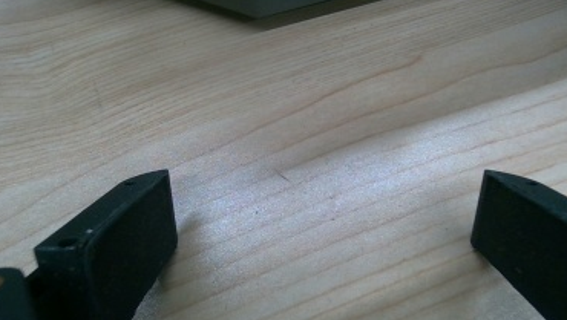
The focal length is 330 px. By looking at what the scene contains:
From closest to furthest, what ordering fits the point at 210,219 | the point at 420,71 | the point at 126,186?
1. the point at 126,186
2. the point at 210,219
3. the point at 420,71

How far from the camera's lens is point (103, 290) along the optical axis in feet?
0.20

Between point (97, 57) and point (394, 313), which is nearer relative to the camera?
point (394, 313)

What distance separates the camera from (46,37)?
138 mm

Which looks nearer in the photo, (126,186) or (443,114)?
(126,186)

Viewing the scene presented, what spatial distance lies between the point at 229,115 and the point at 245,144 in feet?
0.04

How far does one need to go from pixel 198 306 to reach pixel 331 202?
48 millimetres

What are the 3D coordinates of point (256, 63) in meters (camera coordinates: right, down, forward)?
(-0.010, -0.037, 0.129)

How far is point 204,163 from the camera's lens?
0.360ft

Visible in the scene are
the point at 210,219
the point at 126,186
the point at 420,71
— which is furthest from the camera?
the point at 420,71

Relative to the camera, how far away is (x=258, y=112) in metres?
0.12

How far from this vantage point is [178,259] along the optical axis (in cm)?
9.5

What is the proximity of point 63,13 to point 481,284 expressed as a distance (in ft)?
0.61

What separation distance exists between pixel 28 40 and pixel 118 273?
12.3 centimetres

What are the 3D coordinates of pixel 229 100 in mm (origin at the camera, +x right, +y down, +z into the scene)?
(-20, -22, 121)

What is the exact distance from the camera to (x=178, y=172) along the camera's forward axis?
4.26 inches

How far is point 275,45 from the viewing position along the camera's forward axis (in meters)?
0.13

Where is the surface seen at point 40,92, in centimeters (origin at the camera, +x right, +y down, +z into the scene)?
(-9.0, -2.5, 12.4)

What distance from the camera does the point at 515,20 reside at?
0.14 meters

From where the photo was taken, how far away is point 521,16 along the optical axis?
140 millimetres

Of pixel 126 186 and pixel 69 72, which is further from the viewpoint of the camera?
pixel 69 72

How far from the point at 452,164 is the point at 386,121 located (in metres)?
0.03

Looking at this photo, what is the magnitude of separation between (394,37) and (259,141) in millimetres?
73
